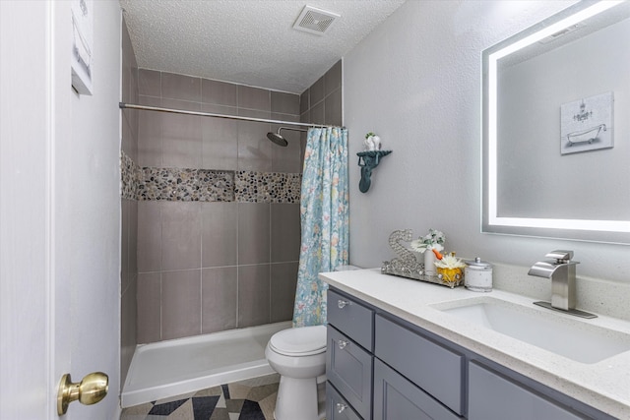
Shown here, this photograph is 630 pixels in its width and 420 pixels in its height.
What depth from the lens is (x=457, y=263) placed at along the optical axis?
138 cm

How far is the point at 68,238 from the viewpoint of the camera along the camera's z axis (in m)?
0.60

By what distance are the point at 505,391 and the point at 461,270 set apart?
2.24ft

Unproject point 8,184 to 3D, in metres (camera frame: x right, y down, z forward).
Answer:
(-0.33, -0.03, 0.34)

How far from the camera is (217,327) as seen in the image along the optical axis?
2.93 meters

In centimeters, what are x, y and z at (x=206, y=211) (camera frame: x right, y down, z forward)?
(-100, 2, 291)

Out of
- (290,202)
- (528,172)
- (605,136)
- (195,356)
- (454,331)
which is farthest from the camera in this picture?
(290,202)

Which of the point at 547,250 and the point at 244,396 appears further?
the point at 244,396

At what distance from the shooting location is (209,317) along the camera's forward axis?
2908 mm

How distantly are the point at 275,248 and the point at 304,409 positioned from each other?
1610 millimetres

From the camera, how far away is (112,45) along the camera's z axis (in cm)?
166

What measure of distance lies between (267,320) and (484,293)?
2327 mm

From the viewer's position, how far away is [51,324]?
46cm

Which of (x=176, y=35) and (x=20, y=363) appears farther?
(x=176, y=35)

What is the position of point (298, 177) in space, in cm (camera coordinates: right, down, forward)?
(-17, -34, 329)

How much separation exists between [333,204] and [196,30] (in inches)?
59.7

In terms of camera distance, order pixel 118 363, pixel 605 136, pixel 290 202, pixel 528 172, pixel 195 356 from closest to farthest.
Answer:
1. pixel 605 136
2. pixel 528 172
3. pixel 118 363
4. pixel 195 356
5. pixel 290 202

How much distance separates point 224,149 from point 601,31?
8.67 feet

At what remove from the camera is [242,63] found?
2623mm

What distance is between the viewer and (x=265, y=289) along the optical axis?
3137 mm

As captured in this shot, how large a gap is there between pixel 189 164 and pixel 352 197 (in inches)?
60.4

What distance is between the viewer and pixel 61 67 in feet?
1.72

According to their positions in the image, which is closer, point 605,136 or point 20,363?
point 20,363
